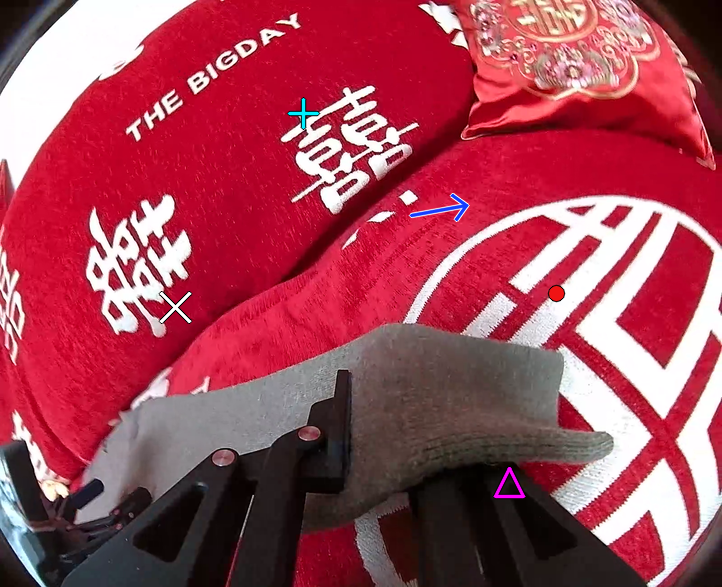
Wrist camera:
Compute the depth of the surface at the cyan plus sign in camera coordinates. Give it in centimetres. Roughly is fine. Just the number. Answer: 29
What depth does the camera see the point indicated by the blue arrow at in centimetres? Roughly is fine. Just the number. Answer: 23
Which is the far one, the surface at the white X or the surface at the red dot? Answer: surface at the white X
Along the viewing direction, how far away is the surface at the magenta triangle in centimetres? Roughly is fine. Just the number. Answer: 5
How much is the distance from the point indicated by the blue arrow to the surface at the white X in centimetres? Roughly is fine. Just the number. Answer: 37
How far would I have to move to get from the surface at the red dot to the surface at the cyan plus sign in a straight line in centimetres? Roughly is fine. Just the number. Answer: 34
